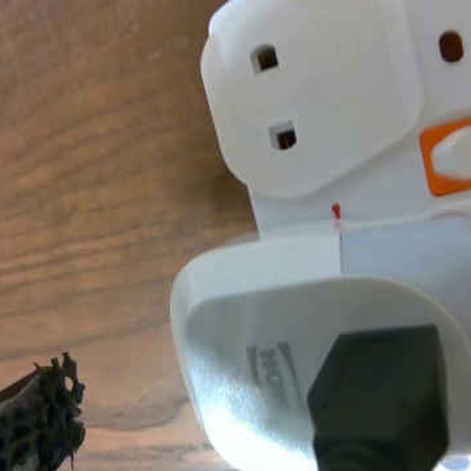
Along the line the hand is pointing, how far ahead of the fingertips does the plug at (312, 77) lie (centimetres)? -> Something like 3.3 cm.
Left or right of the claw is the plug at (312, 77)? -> It's right for the plug at (312, 77).
